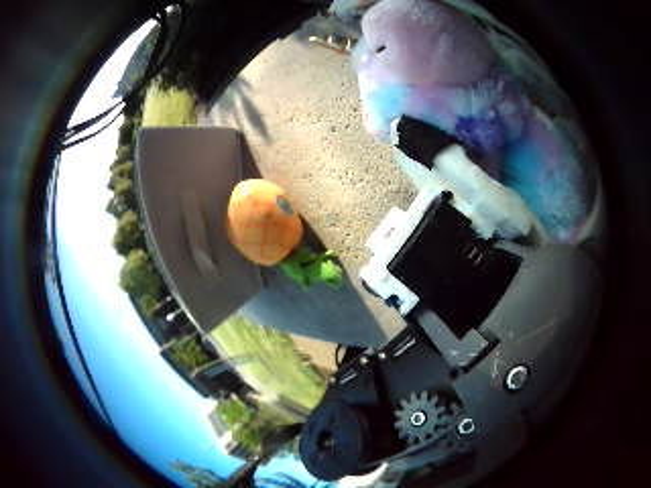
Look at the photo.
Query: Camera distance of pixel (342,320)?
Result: 27.0 cm
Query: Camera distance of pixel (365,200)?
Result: 16.5 cm
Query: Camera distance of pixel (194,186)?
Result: 16.1 cm
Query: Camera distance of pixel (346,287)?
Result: 22.9 cm
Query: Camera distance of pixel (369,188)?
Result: 15.8 cm
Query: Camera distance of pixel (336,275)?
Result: 18.2 cm
